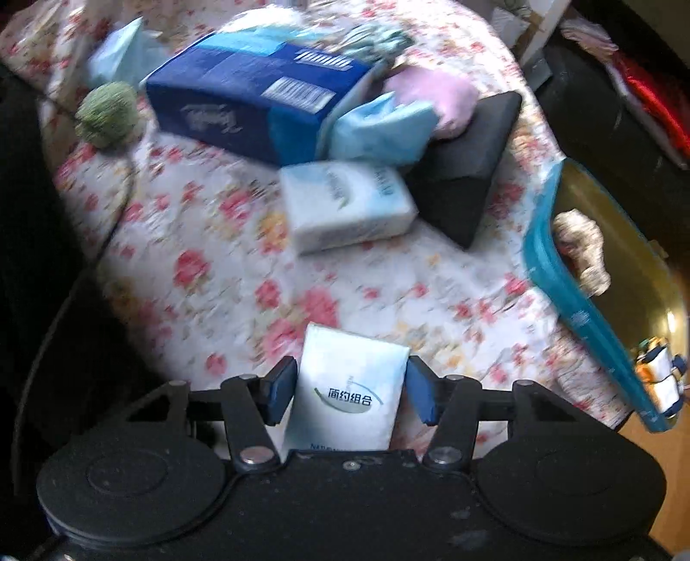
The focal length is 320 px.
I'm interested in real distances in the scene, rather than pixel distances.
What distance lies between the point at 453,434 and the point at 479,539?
0.030 m

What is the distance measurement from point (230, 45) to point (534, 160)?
321 mm

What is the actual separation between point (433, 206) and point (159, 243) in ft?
0.586

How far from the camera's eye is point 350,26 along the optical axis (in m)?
0.338

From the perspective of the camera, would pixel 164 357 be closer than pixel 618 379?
Yes

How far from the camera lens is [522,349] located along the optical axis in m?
0.200

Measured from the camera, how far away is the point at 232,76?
0.169 metres

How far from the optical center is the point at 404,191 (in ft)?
0.614

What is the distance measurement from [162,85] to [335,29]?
0.904 ft

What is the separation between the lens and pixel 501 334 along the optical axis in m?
0.200

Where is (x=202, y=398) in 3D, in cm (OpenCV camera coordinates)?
(-4.5, 3.4, 8.5)

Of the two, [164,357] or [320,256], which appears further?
[320,256]

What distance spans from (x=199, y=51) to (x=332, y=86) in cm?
11.9

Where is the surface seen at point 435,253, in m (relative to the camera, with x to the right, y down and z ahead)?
(0.054, -0.020, 0.208)

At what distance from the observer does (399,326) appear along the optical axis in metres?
0.188

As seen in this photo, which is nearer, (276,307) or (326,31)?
(276,307)

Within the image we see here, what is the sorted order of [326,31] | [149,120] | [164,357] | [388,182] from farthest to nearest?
1. [326,31]
2. [149,120]
3. [388,182]
4. [164,357]

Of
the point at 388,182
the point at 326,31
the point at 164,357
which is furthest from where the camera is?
the point at 326,31

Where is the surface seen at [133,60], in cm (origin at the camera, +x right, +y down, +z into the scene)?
(-21.4, -21.7, 19.9)

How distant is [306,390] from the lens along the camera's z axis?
127mm

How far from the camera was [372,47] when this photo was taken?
198 mm

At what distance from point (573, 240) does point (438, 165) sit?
143 millimetres

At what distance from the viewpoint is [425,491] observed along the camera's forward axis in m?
0.047
